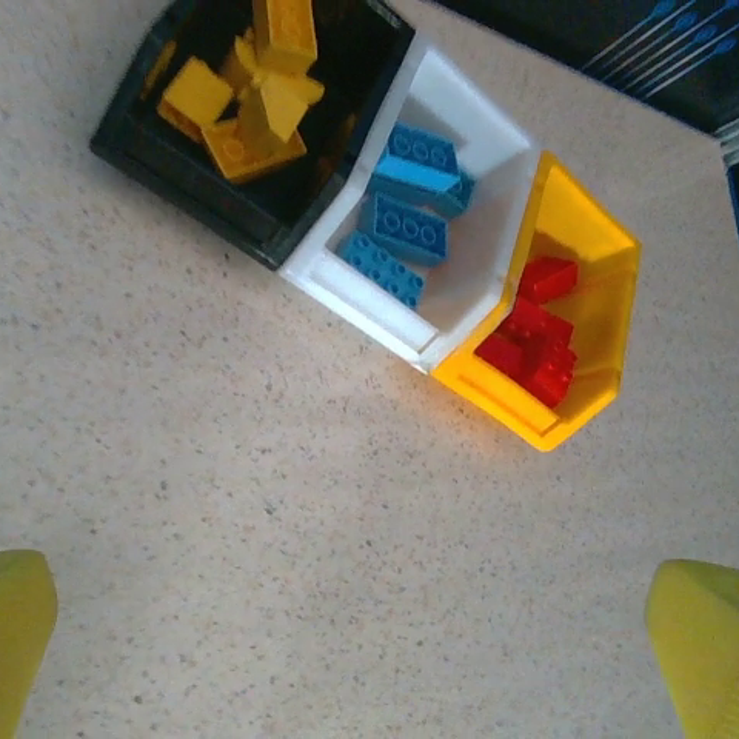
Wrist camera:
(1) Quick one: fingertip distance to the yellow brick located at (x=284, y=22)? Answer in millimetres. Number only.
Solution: 359
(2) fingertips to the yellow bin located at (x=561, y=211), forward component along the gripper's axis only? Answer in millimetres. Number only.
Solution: 403
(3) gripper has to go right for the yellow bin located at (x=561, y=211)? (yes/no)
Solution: Yes
